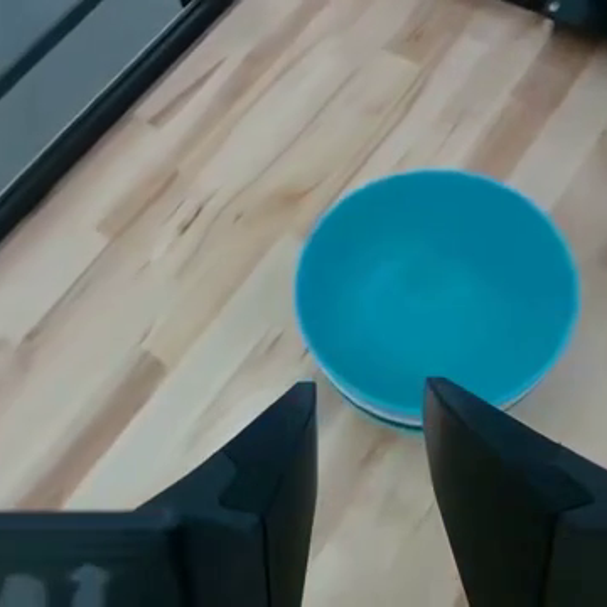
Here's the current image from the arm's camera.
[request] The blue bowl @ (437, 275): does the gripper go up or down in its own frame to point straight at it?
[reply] Down.
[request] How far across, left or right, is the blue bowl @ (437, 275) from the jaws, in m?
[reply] Right: 0.07 meters.
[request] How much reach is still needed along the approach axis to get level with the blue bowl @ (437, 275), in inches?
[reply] ~9 inches.
